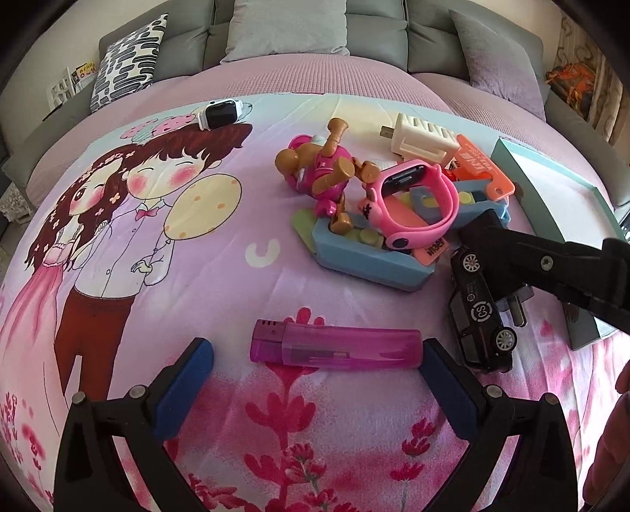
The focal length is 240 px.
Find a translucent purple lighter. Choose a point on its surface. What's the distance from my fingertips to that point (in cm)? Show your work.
Where the fingertips would meet: at (313, 334), depth ≈ 13.1 cm
Translucent purple lighter: at (334, 348), depth ≈ 10.1 cm
Ahead = object depth - fingertip depth = 10.1 - 13.1 = -3.0 cm
Right of the fingertips ≈ 0.9 cm
Down from the fingertips ≈ -0.1 cm
Distance = √(ahead² + right² + down²) = √((-3.0)² + 0.9² + (-0.1)²) = 3.1 cm
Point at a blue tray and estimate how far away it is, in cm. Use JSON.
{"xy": [365, 260], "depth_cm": 12.0}
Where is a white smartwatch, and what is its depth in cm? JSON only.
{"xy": [221, 112], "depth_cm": 21.4}
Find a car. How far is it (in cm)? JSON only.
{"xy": [478, 311], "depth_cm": 9.5}
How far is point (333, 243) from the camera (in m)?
0.12
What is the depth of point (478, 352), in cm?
8.9
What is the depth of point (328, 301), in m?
0.12
